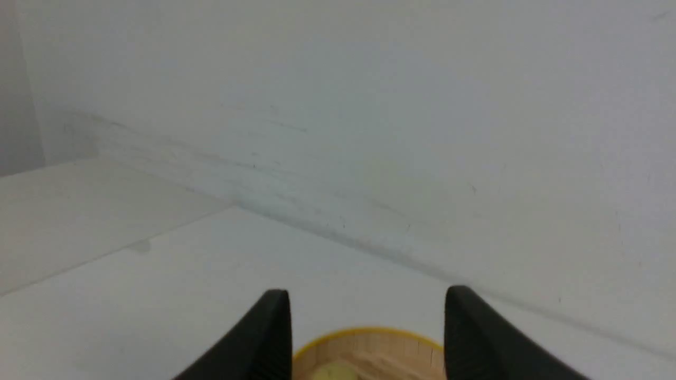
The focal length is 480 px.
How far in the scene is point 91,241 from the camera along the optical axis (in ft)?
3.068

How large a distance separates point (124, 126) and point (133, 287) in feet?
2.465

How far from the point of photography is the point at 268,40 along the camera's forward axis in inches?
36.27

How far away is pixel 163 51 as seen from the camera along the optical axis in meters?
1.135

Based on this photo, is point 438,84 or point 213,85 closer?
point 438,84

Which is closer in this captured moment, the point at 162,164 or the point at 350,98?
the point at 350,98

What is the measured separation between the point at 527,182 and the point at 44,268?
81.4cm

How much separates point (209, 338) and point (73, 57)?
3.919 feet

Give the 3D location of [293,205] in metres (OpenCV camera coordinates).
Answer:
(-0.119, 0.013, 1.044)

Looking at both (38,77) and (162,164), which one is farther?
(38,77)

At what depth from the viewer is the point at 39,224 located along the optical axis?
1007 millimetres

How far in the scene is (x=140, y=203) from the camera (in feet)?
3.680

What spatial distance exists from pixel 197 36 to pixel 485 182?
2.276 feet

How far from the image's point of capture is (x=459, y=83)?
0.715m

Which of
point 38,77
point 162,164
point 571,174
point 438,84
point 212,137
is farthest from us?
point 38,77

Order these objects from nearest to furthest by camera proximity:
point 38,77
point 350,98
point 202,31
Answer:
point 350,98 < point 202,31 < point 38,77

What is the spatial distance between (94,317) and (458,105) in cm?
62.8

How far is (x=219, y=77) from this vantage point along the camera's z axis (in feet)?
3.432

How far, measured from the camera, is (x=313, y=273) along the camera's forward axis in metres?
0.845

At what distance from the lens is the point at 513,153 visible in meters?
0.698

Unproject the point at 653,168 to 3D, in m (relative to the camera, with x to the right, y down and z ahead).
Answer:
(0.373, -0.038, 0.589)

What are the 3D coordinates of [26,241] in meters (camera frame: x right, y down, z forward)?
(-0.624, 0.083, 0.932)

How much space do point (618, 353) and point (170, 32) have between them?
1.060 metres
